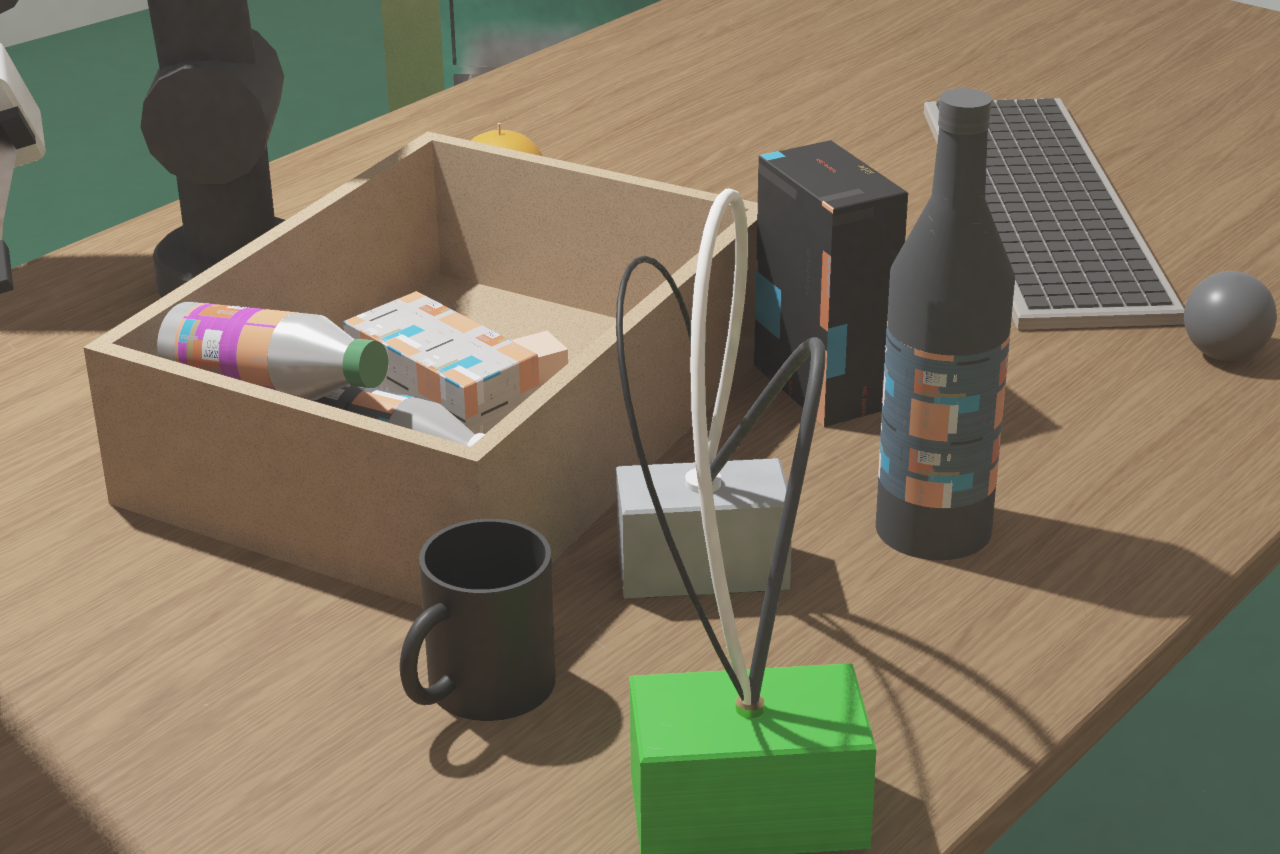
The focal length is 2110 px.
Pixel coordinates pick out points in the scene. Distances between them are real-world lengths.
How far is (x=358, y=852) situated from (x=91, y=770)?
0.172 m

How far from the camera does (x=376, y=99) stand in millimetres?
4394

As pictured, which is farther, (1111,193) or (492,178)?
(1111,193)

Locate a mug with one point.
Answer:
[483, 629]

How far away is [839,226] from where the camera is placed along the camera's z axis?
4.667 ft

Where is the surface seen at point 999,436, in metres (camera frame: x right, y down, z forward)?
(0.227, 0.006, 1.336)

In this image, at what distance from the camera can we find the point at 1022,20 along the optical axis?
2212 mm

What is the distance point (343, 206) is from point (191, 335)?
9.16 inches

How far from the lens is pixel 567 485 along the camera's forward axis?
135.0 cm

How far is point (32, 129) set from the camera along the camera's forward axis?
93.7 centimetres

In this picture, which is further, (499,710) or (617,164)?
(617,164)

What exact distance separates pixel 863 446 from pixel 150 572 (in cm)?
49.3

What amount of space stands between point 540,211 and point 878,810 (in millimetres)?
641

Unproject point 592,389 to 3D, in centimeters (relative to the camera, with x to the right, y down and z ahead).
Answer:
(-3.0, -2.4, 134.8)

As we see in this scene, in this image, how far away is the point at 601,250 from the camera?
5.303 feet

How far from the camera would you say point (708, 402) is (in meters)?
1.520

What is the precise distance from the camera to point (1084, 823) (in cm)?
245.7

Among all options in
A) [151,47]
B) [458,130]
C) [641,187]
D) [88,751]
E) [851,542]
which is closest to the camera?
[88,751]

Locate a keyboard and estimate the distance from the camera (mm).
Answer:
(1065,226), 1742 mm
